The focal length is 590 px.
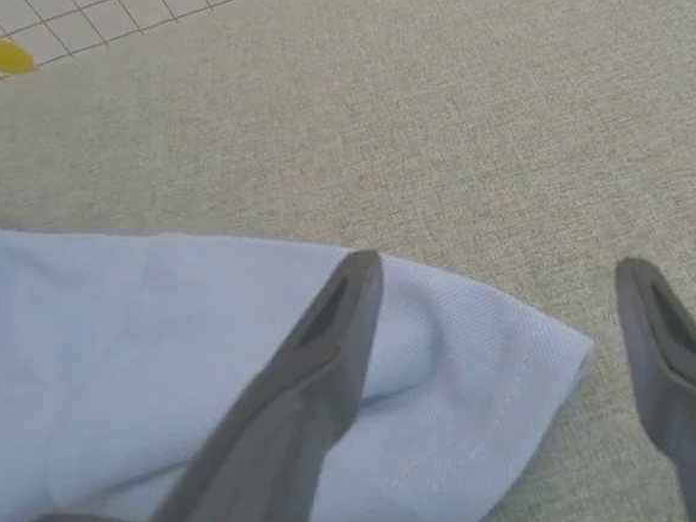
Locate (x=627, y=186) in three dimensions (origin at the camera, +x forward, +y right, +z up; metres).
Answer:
(0.173, 0.088, 0.023)

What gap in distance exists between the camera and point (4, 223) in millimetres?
248

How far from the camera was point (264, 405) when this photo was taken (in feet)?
0.259

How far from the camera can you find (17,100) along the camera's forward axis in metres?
0.319

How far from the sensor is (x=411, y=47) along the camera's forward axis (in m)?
0.241

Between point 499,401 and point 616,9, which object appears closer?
point 499,401

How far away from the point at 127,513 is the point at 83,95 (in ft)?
0.683

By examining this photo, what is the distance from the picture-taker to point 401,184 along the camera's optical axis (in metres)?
0.200

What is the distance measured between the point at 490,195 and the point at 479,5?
108 mm

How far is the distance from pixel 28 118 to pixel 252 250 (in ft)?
0.597

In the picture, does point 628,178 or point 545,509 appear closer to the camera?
point 545,509

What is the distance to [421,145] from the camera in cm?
20.7

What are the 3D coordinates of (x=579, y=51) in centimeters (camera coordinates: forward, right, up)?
(21.3, 8.9, 8.2)

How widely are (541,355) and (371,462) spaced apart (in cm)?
4.8

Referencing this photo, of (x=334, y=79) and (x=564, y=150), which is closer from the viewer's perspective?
(x=564, y=150)

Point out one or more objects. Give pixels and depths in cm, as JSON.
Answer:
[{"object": "sleeve hem", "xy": [451, 387], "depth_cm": 14.7}]

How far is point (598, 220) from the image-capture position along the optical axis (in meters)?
0.169

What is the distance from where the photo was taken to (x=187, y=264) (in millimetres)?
184
